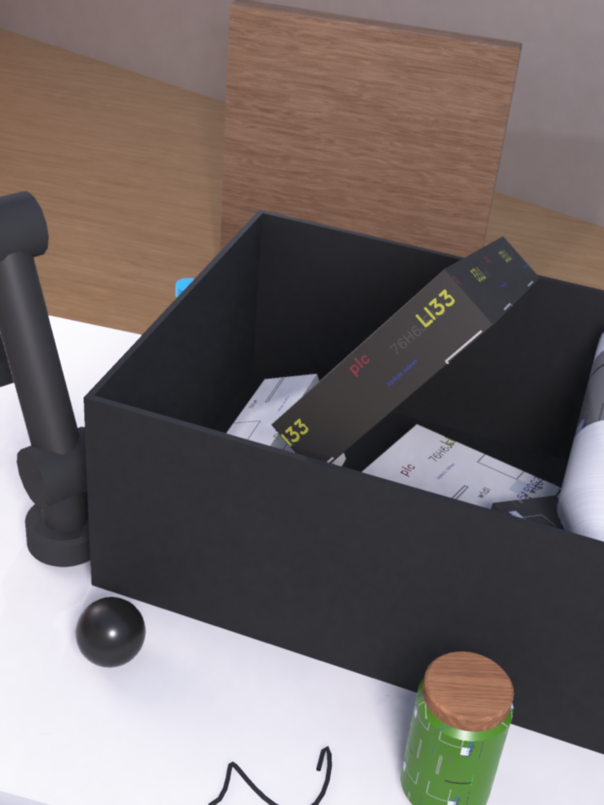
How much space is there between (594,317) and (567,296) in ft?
0.118

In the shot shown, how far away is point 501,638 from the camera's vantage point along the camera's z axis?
36.44 inches

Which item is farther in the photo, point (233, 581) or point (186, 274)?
point (186, 274)

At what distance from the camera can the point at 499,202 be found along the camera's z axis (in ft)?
12.920

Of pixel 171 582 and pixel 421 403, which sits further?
pixel 421 403

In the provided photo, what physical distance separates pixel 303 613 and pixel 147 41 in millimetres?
4007

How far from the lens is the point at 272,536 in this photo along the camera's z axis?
3.127 feet

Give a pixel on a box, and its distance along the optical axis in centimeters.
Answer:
[406,351], 90.1 centimeters

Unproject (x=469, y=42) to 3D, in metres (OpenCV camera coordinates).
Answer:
(0.403, -0.865, 2.699)

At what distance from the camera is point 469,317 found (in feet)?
2.886

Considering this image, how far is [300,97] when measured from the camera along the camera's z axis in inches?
113.40

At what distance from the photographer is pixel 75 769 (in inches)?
35.60

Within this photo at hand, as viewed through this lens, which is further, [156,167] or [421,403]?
[156,167]

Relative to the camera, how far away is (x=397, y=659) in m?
0.981

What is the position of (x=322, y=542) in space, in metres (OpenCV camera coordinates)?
(0.017, 0.116, 0.937)

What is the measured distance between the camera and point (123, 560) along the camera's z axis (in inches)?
40.77

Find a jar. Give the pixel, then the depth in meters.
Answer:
[457, 731], 0.828 meters

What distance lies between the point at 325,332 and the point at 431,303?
42.3 centimetres

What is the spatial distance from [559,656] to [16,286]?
0.558 m
